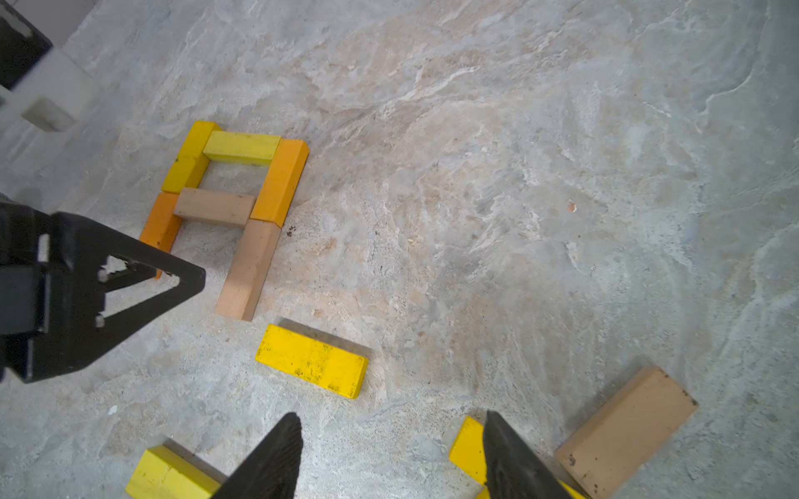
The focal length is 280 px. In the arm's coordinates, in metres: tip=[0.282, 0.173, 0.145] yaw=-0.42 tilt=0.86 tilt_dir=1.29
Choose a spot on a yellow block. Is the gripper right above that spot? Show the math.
Yellow block: pixel (323, 364)
Going straight down, the gripper lands at: (415, 403)
Error right in the image ≈ -0.074 m
Error up in the image ≈ 0.026 m
Image right, in the arm's axes = (cos(yaw), sin(yaw)) = (cos(-0.42), sin(-0.42)) = (0.913, -0.408)
Image up, in the arm's axes = (-sin(yaw), cos(yaw)) = (0.408, 0.913)
Move = error right * image right + error up * image up = -0.074 * (0.913, -0.408) + 0.026 * (0.408, 0.913) = (-0.057, 0.054) m
Goal = tip + move = (0.282, 0.173) + (-0.057, 0.054) = (0.225, 0.227) m
Distance to move = sqrt((-0.057)^2 + 0.054^2) = 0.079 m
Lined up (within 0.02 m)? 0.079 >= 0.02, so no
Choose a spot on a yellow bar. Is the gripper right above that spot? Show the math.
Yellow bar: pixel (229, 148)
Going straight down, the gripper lands at: (415, 403)
Error right in the image ≈ -0.205 m
Error up in the image ≈ 0.245 m
Image right, in the arm's axes = (cos(yaw), sin(yaw)) = (cos(-0.42), sin(-0.42)) = (0.913, -0.408)
Image up, in the arm's axes = (-sin(yaw), cos(yaw)) = (0.408, 0.913)
Move = error right * image right + error up * image up = -0.205 * (0.913, -0.408) + 0.245 * (0.408, 0.913) = (-0.087, 0.307) m
Goal = tip + move = (0.282, 0.173) + (-0.087, 0.307) = (0.195, 0.480) m
Distance to move = sqrt((-0.087)^2 + 0.307^2) = 0.319 m
Lined up (within 0.02 m)? 0.319 >= 0.02, so no
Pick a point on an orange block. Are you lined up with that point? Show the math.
Orange block: pixel (162, 226)
Going straight down, the gripper lands at: (415, 403)
Error right in the image ≈ -0.264 m
Error up in the image ≈ 0.158 m
Image right, in the arm's axes = (cos(yaw), sin(yaw)) = (cos(-0.42), sin(-0.42)) = (0.913, -0.408)
Image up, in the arm's axes = (-sin(yaw), cos(yaw)) = (0.408, 0.913)
Move = error right * image right + error up * image up = -0.264 * (0.913, -0.408) + 0.158 * (0.408, 0.913) = (-0.177, 0.252) m
Goal = tip + move = (0.282, 0.173) + (-0.177, 0.252) = (0.105, 0.425) m
Distance to move = sqrt((-0.177)^2 + 0.252^2) = 0.308 m
Lined up (within 0.02 m)? 0.308 >= 0.02, so no
